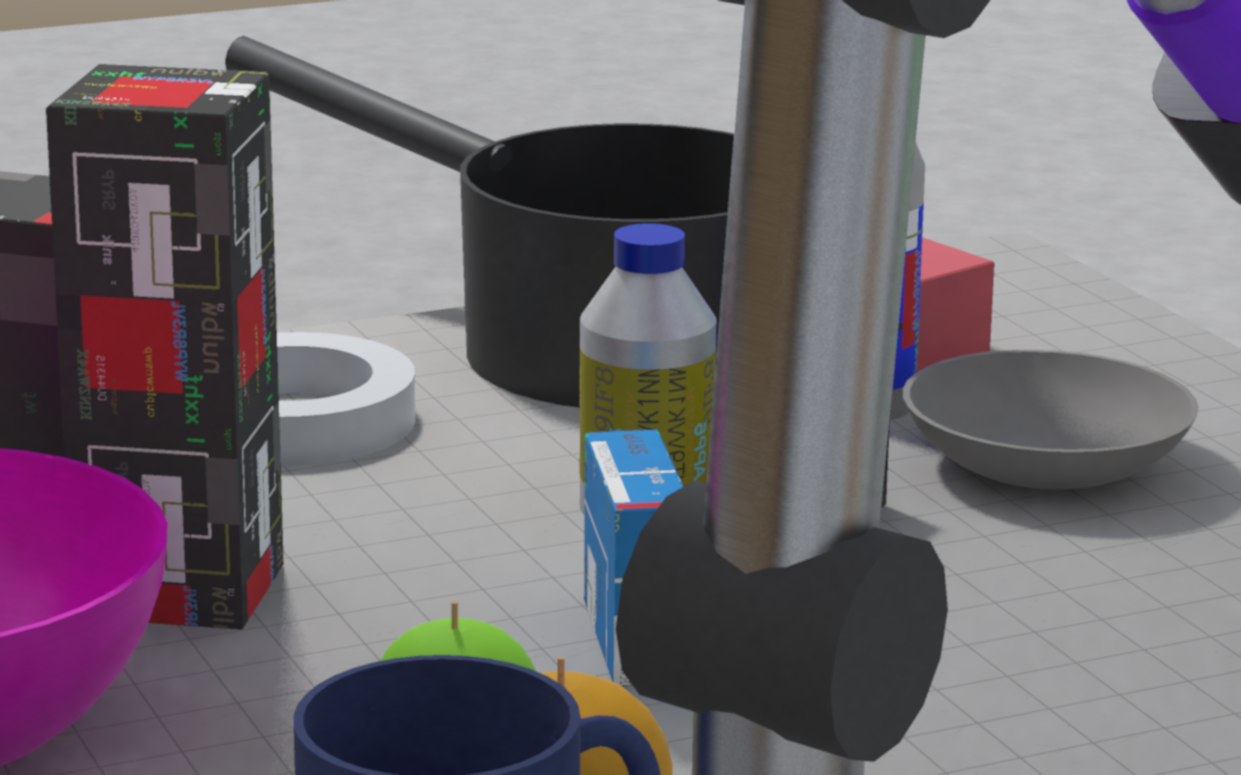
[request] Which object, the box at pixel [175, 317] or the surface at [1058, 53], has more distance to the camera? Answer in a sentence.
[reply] Comparing the surface at [1058, 53] and the box at pixel [175, 317], the more distant object is the surface at [1058, 53].
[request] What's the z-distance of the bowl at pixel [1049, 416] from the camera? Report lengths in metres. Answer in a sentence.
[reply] Measured from the camera, the bowl at pixel [1049, 416] is 1.5m away.
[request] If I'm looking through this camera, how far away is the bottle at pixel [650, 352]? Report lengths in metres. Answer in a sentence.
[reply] The camera sees the bottle at pixel [650, 352] at a depth of 1.4m.
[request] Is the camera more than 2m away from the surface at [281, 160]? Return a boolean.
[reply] True
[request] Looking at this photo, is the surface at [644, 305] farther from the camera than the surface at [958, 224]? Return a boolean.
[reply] False
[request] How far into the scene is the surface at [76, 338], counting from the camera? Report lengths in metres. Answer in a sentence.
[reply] The distance between the lens and the surface at [76, 338] is 1.3m.
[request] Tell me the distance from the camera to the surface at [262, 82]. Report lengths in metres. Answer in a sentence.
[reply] In this image, the depth of the surface at [262, 82] is roughly 1.3m.
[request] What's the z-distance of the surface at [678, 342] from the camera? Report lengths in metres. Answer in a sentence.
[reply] The surface at [678, 342] sits 1.4m from the camera.
